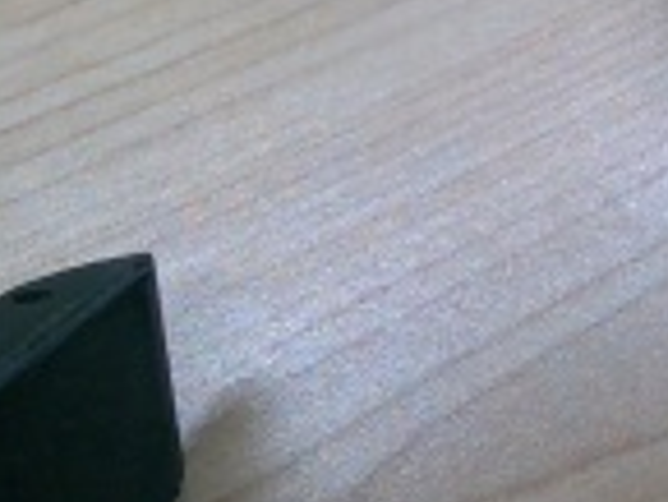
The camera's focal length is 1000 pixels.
So how far away from us is the spot at (320, 499) in this picture?
0.098 m
camera to the spot at (145, 66) distance pls
0.125 m
Estimate the distance that separates the spot at (145, 66) and the spot at (29, 255).
0.026 m
How much distance separates the camera from the spot at (29, 255)?
0.116 m
Tell me: the spot at (200, 25) or the spot at (274, 379), which is nearer the camera?
The spot at (274, 379)
Seen from the camera, which is farther off, the spot at (2, 398) or the spot at (338, 2)?
The spot at (338, 2)
Determine the distance from the spot at (200, 25) to the spot at (2, 398).
0.068 m
